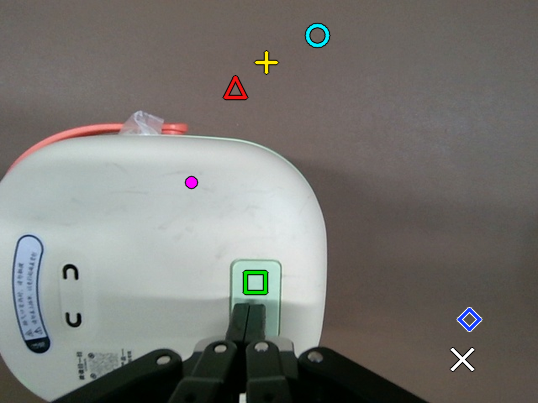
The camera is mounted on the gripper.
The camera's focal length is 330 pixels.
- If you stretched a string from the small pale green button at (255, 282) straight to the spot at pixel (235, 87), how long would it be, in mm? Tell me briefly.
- Straight line: 226 millimetres.
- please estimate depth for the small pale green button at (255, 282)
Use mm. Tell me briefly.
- About 162 millimetres from the camera.
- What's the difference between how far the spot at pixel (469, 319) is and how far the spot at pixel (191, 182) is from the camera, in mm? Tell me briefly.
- by 203 millimetres
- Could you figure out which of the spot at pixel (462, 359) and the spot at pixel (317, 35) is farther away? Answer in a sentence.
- It would be the spot at pixel (462, 359).
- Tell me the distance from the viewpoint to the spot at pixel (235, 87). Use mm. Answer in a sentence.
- It's about 323 millimetres away.
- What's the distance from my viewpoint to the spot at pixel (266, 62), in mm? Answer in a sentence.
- I'd estimate 319 millimetres.
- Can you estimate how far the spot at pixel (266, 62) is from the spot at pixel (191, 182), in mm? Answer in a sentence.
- That's roughly 211 millimetres.
